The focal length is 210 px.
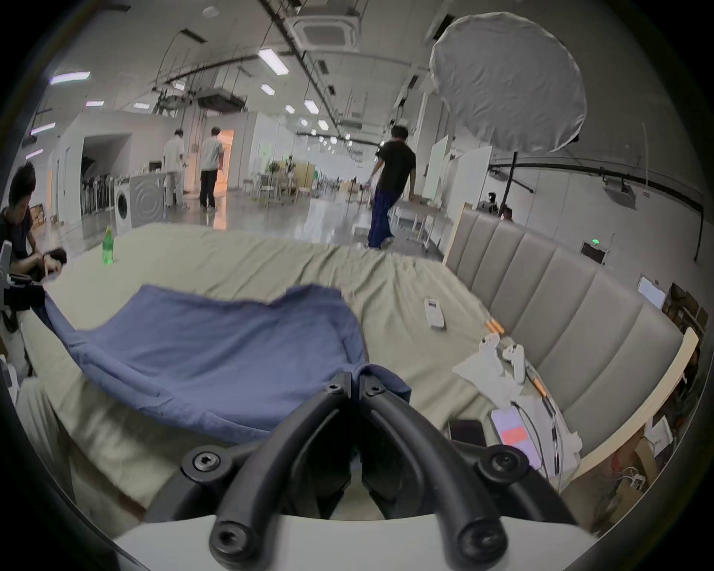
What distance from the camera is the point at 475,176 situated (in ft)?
7.63

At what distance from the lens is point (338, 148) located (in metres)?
6.41

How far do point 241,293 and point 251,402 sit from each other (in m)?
0.34

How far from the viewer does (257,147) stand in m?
5.58

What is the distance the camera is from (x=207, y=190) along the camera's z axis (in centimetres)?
356.3

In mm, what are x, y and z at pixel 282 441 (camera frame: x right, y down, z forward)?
(-24, 50, 53)

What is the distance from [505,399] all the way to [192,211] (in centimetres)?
539.3

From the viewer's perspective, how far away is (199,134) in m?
4.60

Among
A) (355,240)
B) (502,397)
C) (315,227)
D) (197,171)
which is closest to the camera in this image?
(502,397)

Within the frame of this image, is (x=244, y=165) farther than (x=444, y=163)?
Yes

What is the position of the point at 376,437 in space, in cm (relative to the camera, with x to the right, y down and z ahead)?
(0.8, 6.2, 7.1)

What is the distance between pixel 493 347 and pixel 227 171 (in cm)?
810.9

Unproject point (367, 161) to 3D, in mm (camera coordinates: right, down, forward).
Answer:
(351, -4399, 6626)

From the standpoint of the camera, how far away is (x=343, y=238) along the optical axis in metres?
3.14

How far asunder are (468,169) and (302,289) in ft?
10.58

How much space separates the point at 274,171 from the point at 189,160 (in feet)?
10.70

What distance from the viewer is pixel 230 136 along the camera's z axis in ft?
16.66

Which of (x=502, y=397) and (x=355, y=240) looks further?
(x=355, y=240)

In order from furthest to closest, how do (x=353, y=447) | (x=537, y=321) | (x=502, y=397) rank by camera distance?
(x=537, y=321) > (x=502, y=397) > (x=353, y=447)

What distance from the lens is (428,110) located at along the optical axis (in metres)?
4.39

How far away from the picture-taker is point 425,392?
0.36m

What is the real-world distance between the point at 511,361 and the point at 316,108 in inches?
339.45

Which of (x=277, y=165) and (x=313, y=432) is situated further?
(x=277, y=165)
